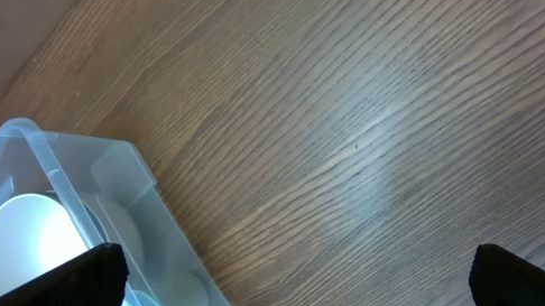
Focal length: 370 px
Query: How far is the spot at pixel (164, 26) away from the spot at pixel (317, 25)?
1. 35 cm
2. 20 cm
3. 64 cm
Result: 2. 20 cm
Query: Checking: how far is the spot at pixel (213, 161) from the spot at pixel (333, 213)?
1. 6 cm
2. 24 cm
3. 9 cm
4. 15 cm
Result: 4. 15 cm
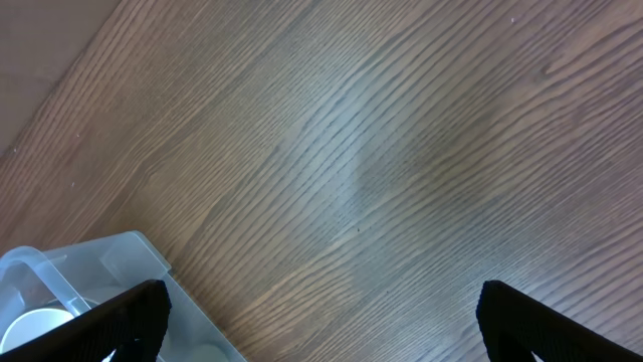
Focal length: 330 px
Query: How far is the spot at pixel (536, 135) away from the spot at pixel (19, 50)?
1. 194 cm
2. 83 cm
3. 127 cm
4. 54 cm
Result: 4. 54 cm
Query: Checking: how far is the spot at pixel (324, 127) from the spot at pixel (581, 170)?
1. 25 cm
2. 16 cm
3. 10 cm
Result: 1. 25 cm
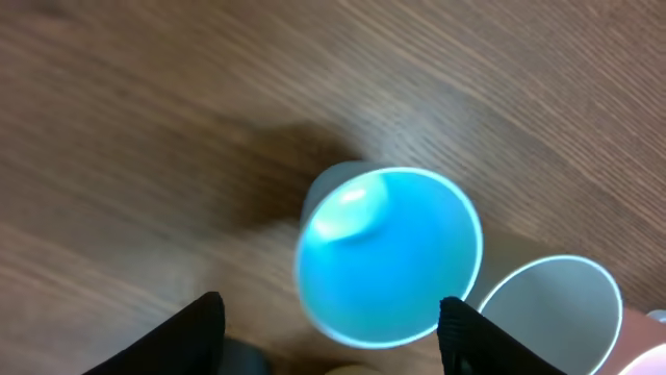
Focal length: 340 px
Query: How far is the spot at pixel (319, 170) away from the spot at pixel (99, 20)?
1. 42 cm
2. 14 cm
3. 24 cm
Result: 2. 14 cm
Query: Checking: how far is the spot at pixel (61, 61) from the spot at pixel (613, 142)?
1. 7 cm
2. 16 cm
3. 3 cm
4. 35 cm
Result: 4. 35 cm
